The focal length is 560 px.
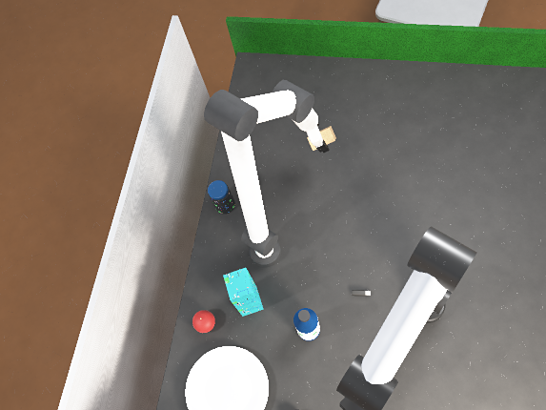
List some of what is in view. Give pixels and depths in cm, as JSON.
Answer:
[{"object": "box", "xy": [243, 292], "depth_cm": 149.8}, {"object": "plate", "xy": [227, 390], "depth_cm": 158.3}, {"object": "bottle", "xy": [307, 324], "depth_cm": 148.2}, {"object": "jar", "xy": [221, 196], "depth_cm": 170.1}]

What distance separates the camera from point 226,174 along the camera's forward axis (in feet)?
6.14

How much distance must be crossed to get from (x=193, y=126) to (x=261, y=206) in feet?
3.06

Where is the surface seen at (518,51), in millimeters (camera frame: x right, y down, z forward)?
(806, -504, 1832)

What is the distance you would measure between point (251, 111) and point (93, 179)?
195.0 centimetres

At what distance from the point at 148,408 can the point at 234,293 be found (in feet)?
2.72

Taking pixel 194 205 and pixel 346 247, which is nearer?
pixel 346 247

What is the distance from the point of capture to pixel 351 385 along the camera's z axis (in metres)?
1.00

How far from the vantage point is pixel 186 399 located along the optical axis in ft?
5.14

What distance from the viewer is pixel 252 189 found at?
132.2 cm

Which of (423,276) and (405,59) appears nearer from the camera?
(423,276)

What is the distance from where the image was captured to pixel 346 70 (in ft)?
6.50

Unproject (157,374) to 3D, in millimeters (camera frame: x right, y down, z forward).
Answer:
(-435, 638, 2115)

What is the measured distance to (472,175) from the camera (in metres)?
1.76

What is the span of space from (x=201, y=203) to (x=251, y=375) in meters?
1.02

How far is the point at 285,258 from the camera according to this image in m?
1.73

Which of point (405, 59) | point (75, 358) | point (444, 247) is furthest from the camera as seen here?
point (405, 59)

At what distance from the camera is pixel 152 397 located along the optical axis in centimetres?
208.9
